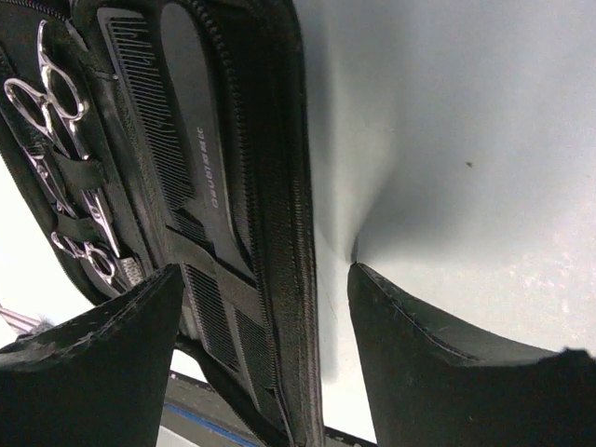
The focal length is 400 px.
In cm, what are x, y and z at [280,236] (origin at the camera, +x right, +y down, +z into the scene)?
(-0.6, 0.4, 13.5)

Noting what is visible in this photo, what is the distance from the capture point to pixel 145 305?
0.325ft

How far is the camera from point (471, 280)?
131 mm

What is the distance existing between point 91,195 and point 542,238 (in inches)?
7.87

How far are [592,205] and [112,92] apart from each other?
160 mm

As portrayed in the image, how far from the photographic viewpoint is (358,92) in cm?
11.5

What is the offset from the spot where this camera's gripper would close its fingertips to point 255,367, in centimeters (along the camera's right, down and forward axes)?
(-0.8, 5.1, 4.2)

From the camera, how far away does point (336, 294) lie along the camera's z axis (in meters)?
0.169

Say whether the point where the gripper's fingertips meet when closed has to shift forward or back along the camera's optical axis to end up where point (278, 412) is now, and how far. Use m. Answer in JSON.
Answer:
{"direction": "forward", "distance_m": 0.059}

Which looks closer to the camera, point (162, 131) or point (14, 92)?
point (162, 131)

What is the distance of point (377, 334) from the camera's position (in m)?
0.112

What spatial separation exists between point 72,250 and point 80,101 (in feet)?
0.434

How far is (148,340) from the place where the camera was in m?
0.102

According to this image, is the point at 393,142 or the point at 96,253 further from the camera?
the point at 96,253

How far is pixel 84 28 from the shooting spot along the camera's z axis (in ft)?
0.453

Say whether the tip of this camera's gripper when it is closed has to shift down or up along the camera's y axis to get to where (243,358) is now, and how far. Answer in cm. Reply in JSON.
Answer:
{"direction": "down", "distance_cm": 4.8}

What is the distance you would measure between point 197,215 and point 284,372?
3.29 inches

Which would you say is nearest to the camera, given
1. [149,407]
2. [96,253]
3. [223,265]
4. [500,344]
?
[500,344]

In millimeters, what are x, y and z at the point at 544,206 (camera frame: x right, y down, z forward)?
(63, -4, 107)

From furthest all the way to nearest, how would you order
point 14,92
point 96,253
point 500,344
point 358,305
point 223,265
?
1. point 96,253
2. point 14,92
3. point 223,265
4. point 358,305
5. point 500,344

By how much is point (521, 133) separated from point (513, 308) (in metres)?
0.057

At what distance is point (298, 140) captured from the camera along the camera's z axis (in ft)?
0.402

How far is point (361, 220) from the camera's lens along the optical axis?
0.460 feet

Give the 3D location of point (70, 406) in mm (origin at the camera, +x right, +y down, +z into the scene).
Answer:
(-37, 30, 61)

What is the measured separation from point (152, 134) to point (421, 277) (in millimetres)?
107

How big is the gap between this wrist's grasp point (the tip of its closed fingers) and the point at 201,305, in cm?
6.2
